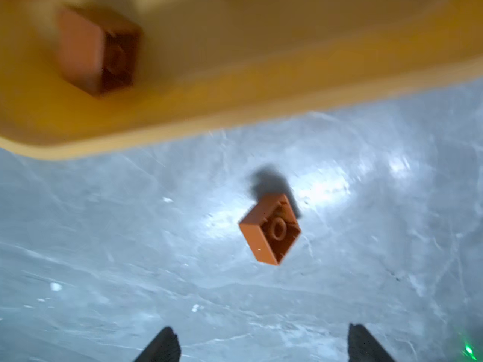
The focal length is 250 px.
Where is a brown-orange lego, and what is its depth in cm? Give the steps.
Pixel: (270, 225)
Edge pixels: (258, 202), (285, 254)
Span in pixels = √((285 − 258)² + (254 − 202)²) = 59 px
Real span ≈ 3.7 cm
Distance = focal length × real span ÷ span in pixels = 250 × 3.7 ÷ 59 = 15.7 cm
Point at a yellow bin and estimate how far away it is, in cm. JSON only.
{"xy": [287, 46], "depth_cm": 13.0}
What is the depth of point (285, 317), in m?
0.232
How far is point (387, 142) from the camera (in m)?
0.151
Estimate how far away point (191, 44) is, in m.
0.137
